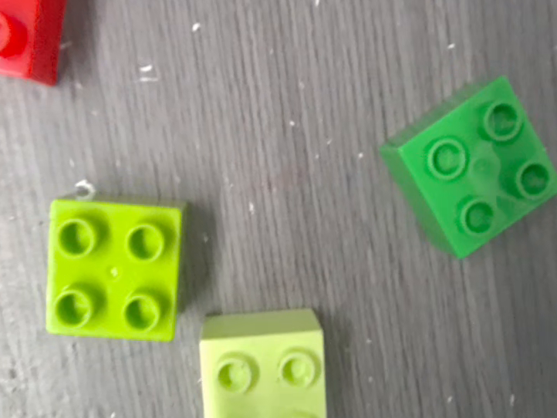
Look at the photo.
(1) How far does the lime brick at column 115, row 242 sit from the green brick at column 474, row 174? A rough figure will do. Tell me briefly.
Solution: ~9 cm
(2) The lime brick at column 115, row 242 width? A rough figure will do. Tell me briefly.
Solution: The lime brick at column 115, row 242: about 3 cm.
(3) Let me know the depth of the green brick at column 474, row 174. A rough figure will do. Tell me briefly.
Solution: It's roughly 13 cm from the lens.
